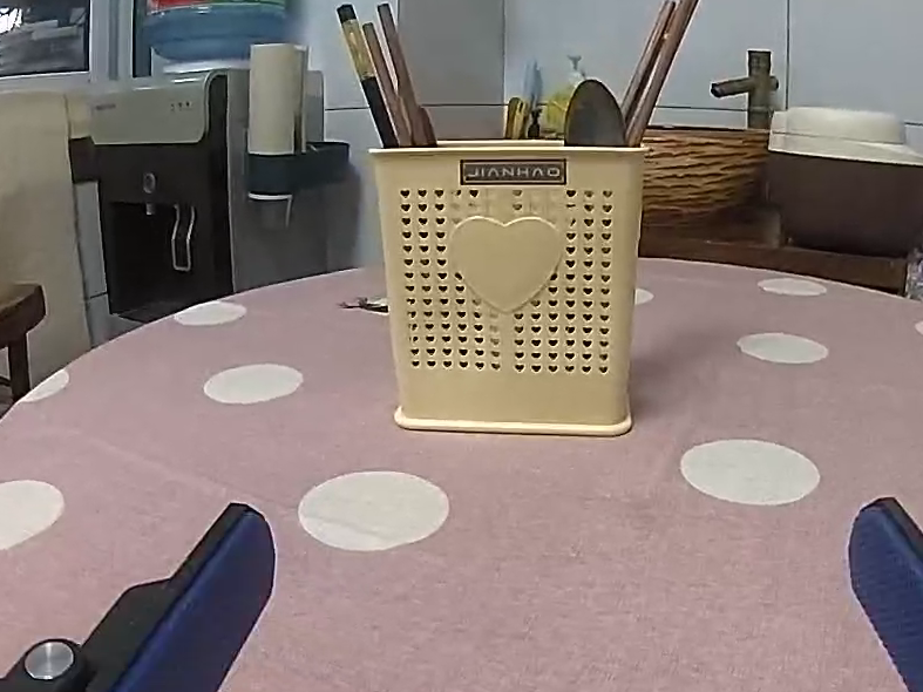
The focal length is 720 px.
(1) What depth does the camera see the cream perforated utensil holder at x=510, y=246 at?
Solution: 0.366 meters.
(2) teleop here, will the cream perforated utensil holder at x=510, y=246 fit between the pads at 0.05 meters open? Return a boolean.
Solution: False
